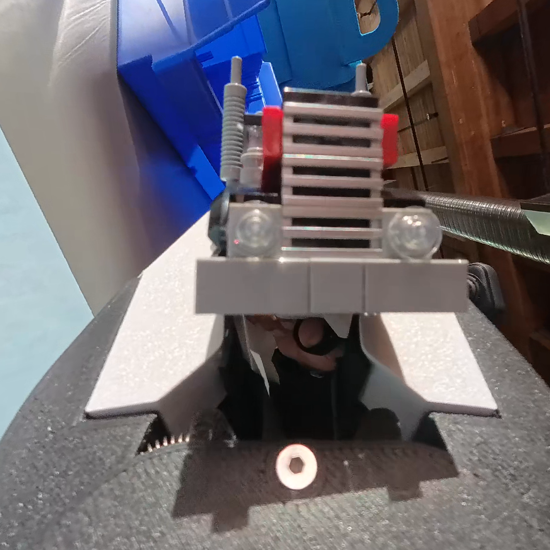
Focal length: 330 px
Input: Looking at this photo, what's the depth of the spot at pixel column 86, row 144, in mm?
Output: Looks like 151 mm.
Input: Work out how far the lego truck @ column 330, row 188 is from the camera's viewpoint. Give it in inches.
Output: 2.6 in.
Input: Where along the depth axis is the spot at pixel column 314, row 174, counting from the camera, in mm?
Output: That's 66 mm.
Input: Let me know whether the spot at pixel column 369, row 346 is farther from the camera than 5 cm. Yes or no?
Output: yes
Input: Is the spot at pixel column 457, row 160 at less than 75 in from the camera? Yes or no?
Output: no
